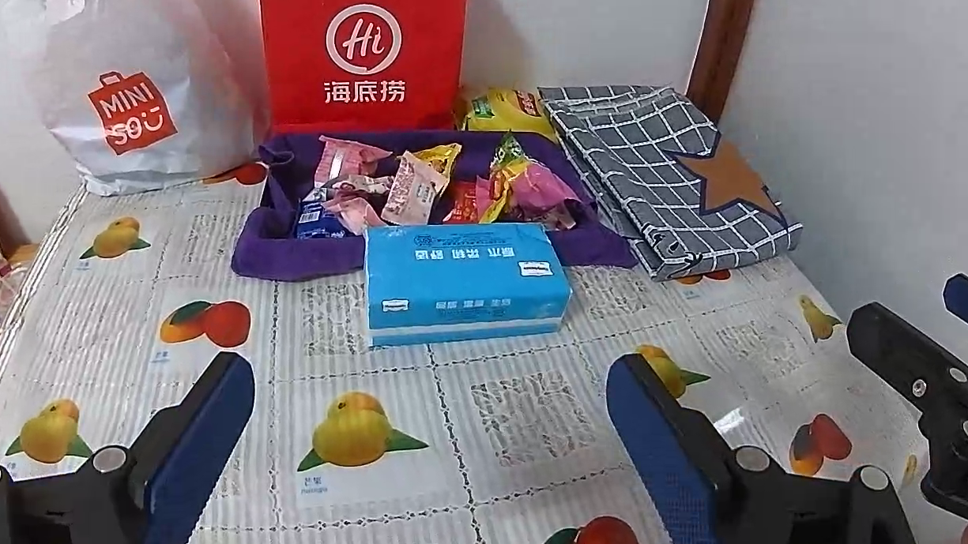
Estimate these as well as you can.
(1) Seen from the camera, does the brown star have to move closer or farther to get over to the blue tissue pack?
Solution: closer
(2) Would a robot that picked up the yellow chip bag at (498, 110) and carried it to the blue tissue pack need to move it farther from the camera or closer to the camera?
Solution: closer
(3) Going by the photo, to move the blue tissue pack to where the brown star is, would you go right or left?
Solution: right
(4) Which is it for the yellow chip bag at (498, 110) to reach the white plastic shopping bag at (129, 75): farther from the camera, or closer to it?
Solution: closer
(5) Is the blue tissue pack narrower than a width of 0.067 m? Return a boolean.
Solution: false
